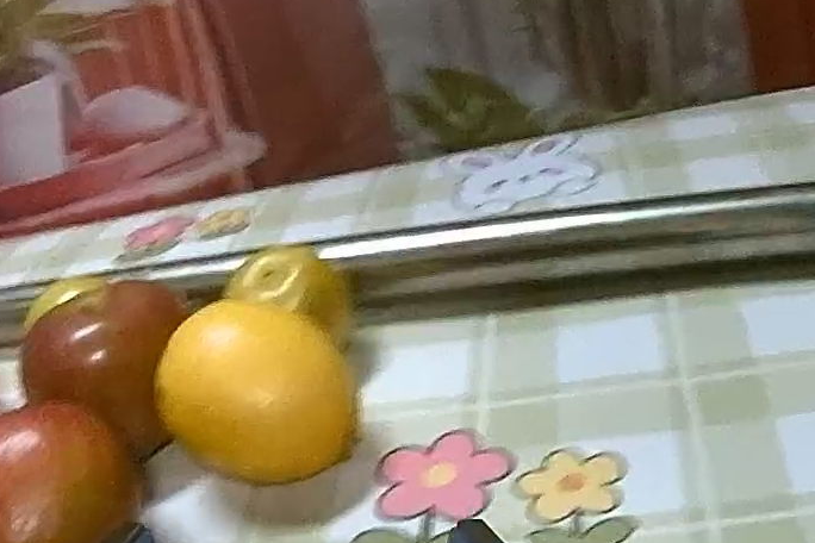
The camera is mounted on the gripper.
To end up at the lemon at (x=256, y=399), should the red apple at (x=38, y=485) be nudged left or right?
right

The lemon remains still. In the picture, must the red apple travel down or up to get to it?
up

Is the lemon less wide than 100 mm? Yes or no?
yes

